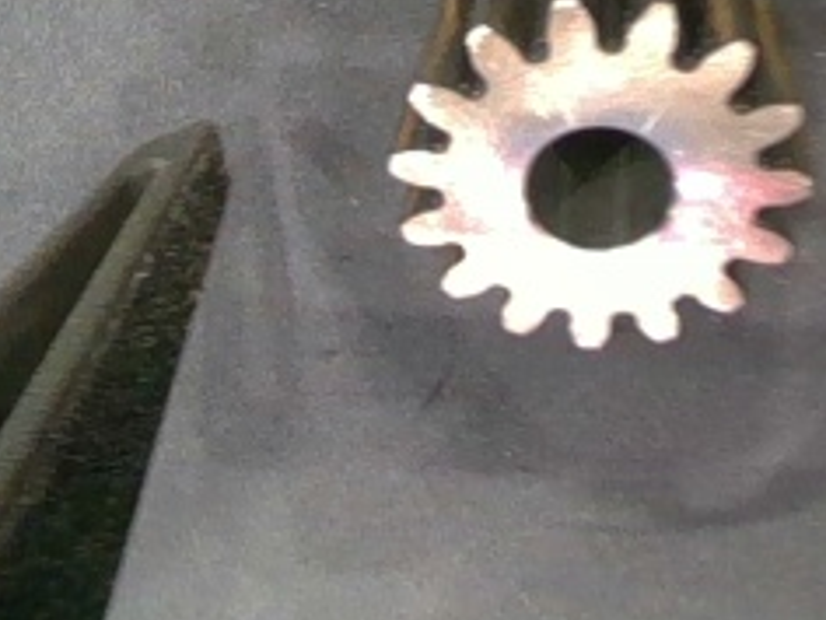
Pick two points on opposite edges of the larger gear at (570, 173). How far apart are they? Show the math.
Real span ≈ 3.4 cm
Opposite edges: (423, 188), (761, 155)
Apparent span = √((761 - 423)² + (188 - 155)²) = 340 px
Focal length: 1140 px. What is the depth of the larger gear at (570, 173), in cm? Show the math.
Distance from the camera = focal length · real span / apparent span = 1140 · 3.4 / 340 = 11.4 cm
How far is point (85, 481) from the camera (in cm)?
8.9
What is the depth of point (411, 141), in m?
0.117
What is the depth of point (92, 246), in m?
0.107
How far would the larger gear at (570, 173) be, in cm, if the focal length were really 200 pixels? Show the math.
Distance from the camera = focal length · real span / apparent span = 200 · 3.4 / 340 = 2.0 cm
